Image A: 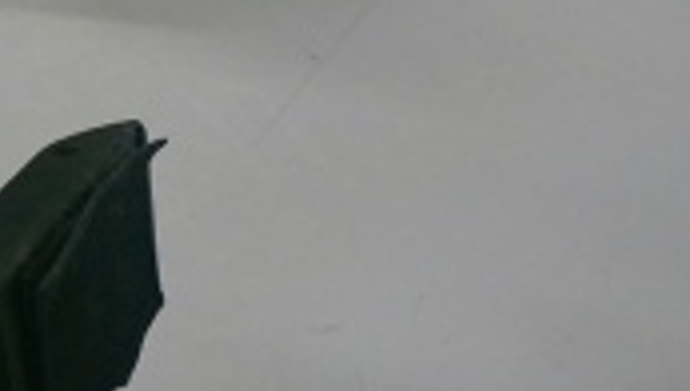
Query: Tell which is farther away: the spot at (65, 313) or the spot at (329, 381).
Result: The spot at (329, 381).
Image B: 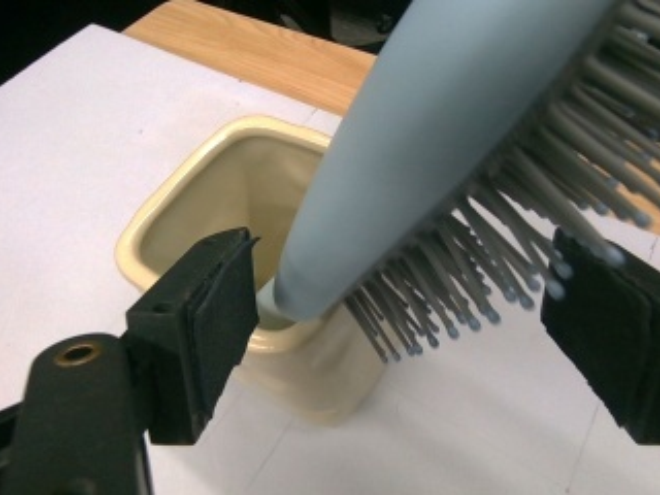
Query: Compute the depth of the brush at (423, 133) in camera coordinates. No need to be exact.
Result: 0.06 m.
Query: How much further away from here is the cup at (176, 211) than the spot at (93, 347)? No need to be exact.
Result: 0.10 m.
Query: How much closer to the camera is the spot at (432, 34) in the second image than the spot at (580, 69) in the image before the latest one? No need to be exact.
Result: 0.20 m.
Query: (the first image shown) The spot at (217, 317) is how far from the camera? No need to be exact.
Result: 0.22 m.
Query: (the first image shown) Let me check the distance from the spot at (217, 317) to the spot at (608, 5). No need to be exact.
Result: 0.16 m.
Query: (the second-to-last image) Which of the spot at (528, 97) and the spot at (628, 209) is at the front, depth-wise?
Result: The spot at (628, 209).
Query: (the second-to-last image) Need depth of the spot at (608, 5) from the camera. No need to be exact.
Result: 0.28 m.
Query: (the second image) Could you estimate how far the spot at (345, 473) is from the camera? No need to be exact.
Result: 0.20 m.
